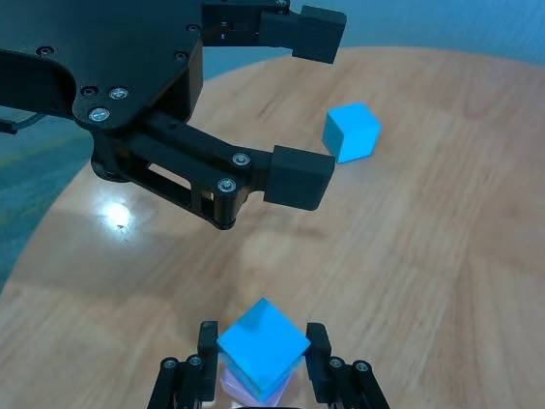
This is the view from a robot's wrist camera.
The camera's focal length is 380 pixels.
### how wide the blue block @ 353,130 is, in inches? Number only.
1.8

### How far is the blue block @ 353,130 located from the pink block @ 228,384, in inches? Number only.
7.9

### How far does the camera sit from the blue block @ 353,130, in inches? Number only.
11.1

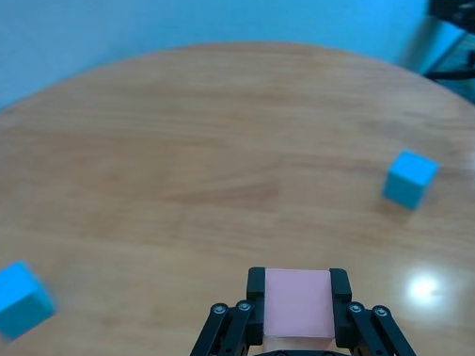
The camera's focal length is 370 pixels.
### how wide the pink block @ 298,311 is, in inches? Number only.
1.1

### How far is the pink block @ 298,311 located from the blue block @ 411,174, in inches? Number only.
6.9

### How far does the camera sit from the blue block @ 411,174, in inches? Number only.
11.3

